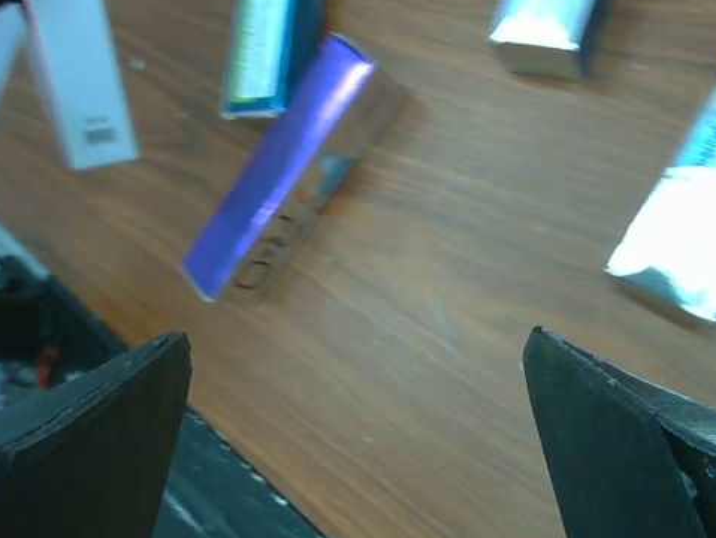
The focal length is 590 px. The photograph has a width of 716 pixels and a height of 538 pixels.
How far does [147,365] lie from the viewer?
122mm

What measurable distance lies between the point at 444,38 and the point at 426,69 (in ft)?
0.074

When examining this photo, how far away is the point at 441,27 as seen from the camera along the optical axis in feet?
1.251

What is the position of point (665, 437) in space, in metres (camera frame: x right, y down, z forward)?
(0.043, 0.023, 0.081)

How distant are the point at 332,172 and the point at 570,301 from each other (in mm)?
171

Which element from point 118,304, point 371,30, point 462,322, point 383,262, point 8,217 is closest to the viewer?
point 462,322

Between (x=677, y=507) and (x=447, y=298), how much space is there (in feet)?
0.916

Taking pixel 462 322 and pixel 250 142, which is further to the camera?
pixel 250 142

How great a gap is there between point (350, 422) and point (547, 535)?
0.134 m

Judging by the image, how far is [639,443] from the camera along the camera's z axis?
0.088m

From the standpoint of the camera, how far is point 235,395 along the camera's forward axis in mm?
432

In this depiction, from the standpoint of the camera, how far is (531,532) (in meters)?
0.313

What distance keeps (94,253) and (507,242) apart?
15.13 inches

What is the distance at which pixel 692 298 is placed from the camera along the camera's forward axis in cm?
25.2

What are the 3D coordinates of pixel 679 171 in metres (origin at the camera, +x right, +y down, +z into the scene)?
(0.145, -0.044, 0.262)

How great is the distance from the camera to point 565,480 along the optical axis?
121mm

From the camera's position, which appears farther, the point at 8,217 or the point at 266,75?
the point at 8,217

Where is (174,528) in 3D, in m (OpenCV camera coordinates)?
(-0.138, 0.194, 0.437)

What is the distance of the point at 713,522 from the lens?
69mm

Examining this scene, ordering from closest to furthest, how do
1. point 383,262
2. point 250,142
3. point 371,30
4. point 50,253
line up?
point 383,262, point 371,30, point 250,142, point 50,253

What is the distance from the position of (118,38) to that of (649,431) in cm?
60.3

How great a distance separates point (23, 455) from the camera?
78 mm

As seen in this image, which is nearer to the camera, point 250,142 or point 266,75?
point 266,75
